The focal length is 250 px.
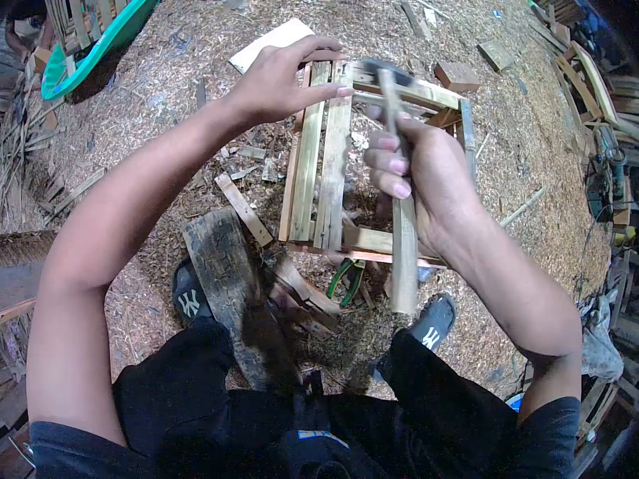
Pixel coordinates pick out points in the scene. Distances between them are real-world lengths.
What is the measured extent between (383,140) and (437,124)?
0.240m

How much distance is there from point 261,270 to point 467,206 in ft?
1.377

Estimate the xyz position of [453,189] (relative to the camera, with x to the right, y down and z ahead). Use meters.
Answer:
(0.096, -0.036, 0.154)

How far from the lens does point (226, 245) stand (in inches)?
17.38

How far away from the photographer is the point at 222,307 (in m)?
0.451

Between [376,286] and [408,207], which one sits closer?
[408,207]

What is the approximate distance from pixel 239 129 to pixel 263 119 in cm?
2.8

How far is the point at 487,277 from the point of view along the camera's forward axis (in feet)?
0.552

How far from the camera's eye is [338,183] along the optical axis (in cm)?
26.2

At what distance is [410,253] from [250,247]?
15.10 inches

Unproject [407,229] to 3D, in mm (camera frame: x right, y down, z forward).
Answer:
(67, -8, 177)

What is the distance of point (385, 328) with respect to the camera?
539 mm

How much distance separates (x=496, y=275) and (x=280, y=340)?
0.455 m

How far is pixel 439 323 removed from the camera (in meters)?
0.506

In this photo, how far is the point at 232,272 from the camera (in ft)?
1.470

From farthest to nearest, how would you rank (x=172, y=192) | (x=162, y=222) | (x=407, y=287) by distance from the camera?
(x=162, y=222), (x=172, y=192), (x=407, y=287)

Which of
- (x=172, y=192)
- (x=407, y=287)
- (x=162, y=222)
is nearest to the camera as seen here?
(x=407, y=287)

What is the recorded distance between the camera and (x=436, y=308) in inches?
20.30

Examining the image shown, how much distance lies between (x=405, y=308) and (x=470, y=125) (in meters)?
0.274

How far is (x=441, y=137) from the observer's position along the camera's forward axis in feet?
0.517

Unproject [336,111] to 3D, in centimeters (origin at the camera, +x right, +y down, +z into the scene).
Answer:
(2.1, -14.5, 25.1)

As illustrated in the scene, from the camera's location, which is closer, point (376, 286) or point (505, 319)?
point (505, 319)
